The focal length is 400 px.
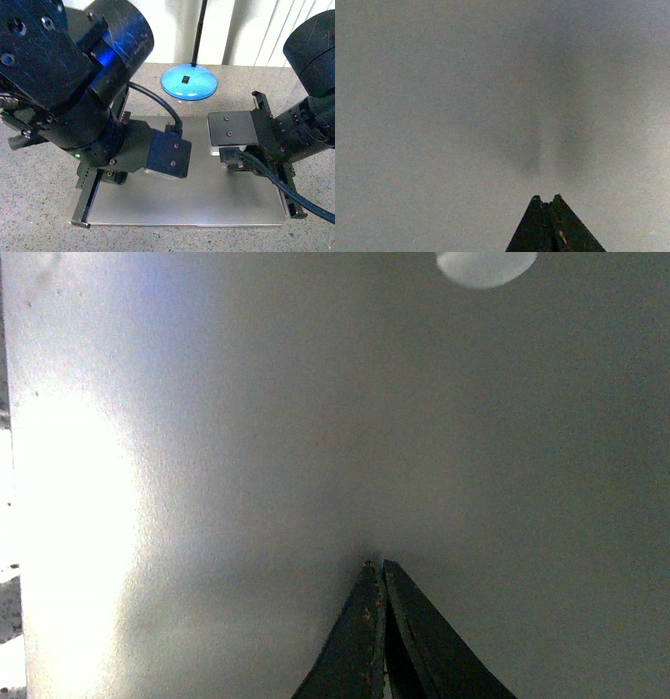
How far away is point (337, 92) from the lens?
0.130 meters

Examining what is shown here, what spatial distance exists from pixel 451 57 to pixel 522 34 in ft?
0.070

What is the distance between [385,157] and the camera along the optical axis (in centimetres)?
13.6

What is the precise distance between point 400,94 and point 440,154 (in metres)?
0.022

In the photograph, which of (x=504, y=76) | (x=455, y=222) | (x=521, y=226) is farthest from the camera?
(x=455, y=222)

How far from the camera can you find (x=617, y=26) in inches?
3.47

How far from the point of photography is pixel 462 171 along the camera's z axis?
4.92 inches

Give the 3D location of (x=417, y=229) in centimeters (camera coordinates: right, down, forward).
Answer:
(-3.2, 3.9, 14.9)

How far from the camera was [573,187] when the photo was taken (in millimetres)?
112

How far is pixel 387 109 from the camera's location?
0.125 meters

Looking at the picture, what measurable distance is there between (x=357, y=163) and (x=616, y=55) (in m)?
0.099

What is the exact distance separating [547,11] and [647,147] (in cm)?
4.2

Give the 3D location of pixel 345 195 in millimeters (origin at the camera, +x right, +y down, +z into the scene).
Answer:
(-62, 28, 157)

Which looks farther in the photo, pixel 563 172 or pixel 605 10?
pixel 563 172

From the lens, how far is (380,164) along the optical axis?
0.139 m

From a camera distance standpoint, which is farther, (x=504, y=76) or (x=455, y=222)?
(x=455, y=222)

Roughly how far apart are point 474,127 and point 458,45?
0.079ft

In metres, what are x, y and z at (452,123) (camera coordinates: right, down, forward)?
(-0.015, -0.001, 0.117)

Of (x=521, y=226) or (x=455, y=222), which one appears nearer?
(x=521, y=226)

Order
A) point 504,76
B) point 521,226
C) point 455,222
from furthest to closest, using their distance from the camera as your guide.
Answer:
point 455,222 > point 504,76 > point 521,226

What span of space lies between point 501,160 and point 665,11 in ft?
0.195

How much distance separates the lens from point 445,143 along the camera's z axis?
0.401 ft

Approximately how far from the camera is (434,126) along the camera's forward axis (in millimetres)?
120
